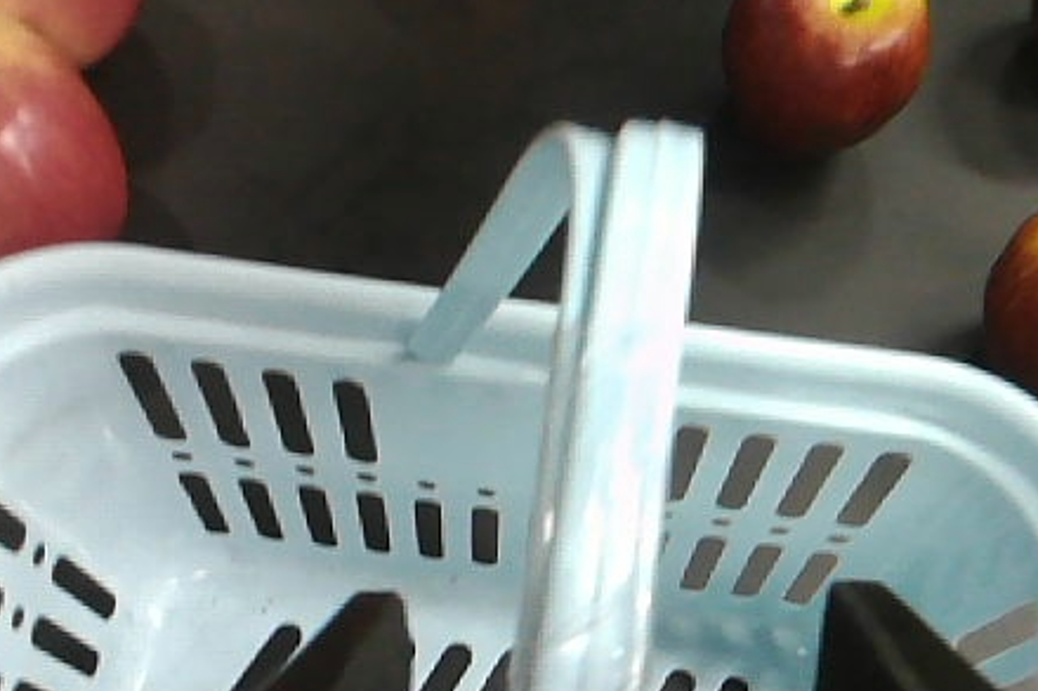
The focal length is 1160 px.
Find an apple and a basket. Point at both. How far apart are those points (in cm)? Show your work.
Apple: pixel (826, 24), depth ≈ 41.6 cm
Basket: pixel (161, 453), depth ≈ 31.7 cm
Difference across the image ≈ 24.7 cm
Depth difference = 41.6 - 31.7 = 9.9 cm
Distance = sqrt(difference across the image^2 + depth difference^2) = sqrt(24.7^2 + 9.9^2) = 26.6 cm
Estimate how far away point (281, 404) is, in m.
0.302
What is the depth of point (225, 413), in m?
0.307
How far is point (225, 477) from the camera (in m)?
0.331
